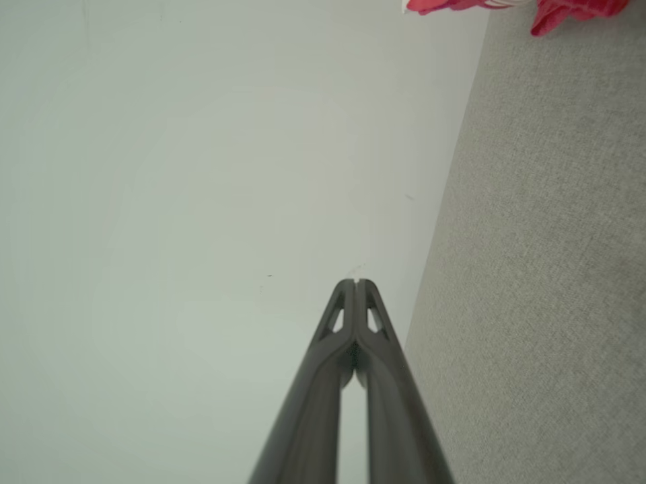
- Estimate depth: the spot at pixel <463, 151>.
- Approximately 346 mm.
- Guess how far the spot at pixel <404, 138> is from the lens.
- Estimated at 548 mm.
- quick check: the spot at pixel <492, 446> or the spot at pixel <644, 457> closer to cam?
- The nearer one is the spot at pixel <644, 457>.
- Work out how far the spot at pixel <296, 173> is from the camera's viewpoint.
- About 581 mm.
- I'd like the distance from the camera to the spot at pixel <282, 182>.
- The camera is 588 mm from the spot at pixel <282, 182>.
- Estimate the distance from the camera to the spot at pixel <199, 267>.
- The spot at pixel <199, 267> sits about 646 mm away.
